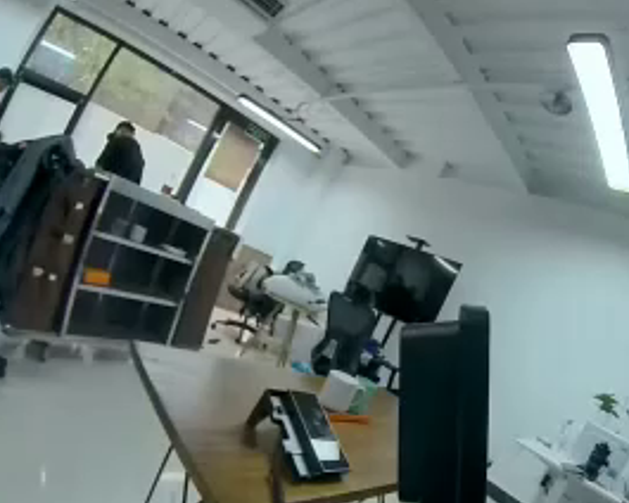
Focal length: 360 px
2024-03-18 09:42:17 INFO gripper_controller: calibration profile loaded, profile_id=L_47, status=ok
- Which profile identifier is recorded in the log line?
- The recorded profile identifier is L_47.
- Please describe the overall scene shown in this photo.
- The photo shows a tilted view of an office or workshop with white walls, a white ceiling and large dark-framed windows. A wooden table with several items on it occupies the foreground, while shelving, chairs and other furniture stand beyond it. A person in dark clothing is visible near the windows.
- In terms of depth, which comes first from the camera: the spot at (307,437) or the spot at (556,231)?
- The spot at (307,437)
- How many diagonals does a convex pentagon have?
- A convex pentagon has five diagonals.
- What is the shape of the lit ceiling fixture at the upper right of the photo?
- A long, narrow rectangle.
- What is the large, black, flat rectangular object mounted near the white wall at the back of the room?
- A display screen.
